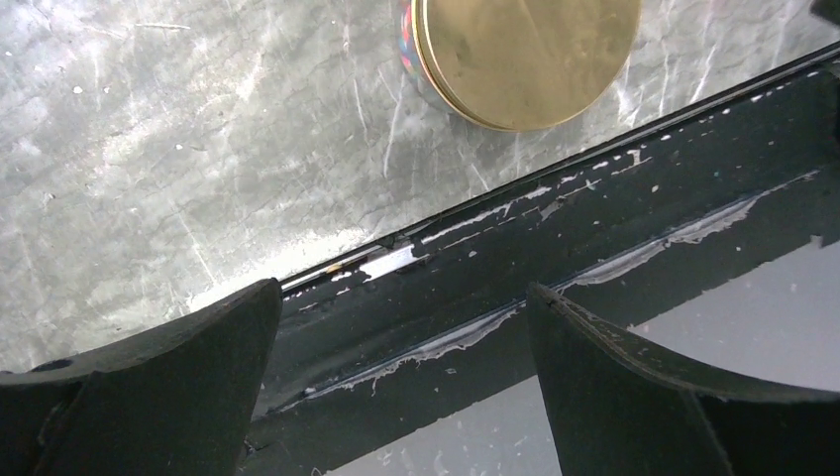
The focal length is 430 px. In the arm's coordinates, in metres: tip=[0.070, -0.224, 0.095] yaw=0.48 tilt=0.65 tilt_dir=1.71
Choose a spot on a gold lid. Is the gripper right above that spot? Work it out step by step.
Gold lid: at (523, 57)
Spot straight below the gripper: (368, 229)
Gap right in the image ≈ 0.048 m
Gap up in the image ≈ 0.079 m
Image right, in the arm's axes = (cos(yaw), sin(yaw)) = (cos(0.48), sin(0.48)) = (0.887, 0.462)
Image up, in the arm's axes = (-sin(yaw), cos(yaw)) = (-0.462, 0.887)
Move = gap right × image right + gap up × image up = 0.048 × (0.887, 0.462) + 0.079 × (-0.462, 0.887) = (0.006, 0.092) m
New position = tip + move = (0.070, -0.224) + (0.006, 0.092) = (0.076, -0.132) m
Distance to move = √(0.006² + 0.092²) = 0.092 m
Lined up (within 0.02 m)? 0.092 ≥ 0.02, so no
